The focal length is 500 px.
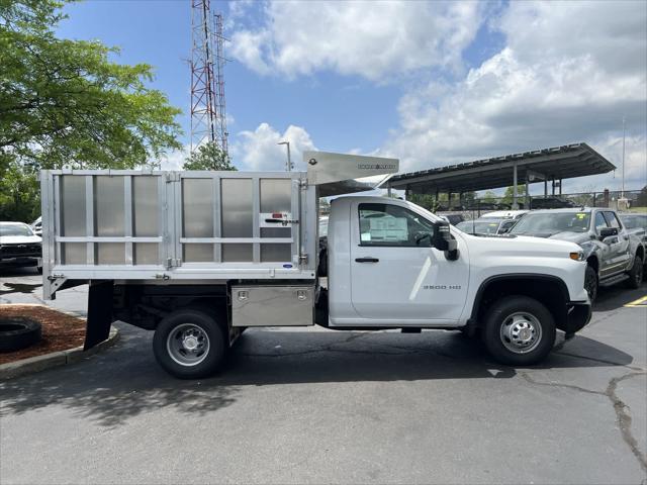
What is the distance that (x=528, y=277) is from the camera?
561cm

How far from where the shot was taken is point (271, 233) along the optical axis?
17.3 ft

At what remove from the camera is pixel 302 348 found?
272 inches

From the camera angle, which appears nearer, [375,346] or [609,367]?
[609,367]

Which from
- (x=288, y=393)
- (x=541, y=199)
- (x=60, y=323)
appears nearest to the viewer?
(x=288, y=393)

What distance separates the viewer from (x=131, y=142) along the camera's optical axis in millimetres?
6828

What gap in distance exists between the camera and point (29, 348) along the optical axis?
6.31 meters

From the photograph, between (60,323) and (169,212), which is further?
(60,323)

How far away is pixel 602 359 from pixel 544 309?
1.22 metres

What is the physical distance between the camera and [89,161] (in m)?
6.60

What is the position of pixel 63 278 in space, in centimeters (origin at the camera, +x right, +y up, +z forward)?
(-274, -38, 525)

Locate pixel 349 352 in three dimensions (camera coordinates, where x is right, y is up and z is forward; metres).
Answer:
(0.35, -1.47, 6.68)

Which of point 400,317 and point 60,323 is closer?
point 400,317

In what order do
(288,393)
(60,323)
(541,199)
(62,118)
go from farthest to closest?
(541,199)
(60,323)
(62,118)
(288,393)

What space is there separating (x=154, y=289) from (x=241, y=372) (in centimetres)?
137

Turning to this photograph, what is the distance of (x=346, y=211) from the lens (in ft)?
18.7

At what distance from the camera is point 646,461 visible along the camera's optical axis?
141 inches

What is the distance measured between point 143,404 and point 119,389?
0.60 metres

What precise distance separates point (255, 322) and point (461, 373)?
239 cm

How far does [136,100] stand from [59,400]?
12.4 ft

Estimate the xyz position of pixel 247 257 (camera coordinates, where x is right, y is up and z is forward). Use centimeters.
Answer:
(-81, -16, 529)

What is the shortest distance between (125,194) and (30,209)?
4553 centimetres

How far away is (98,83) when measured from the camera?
240 inches
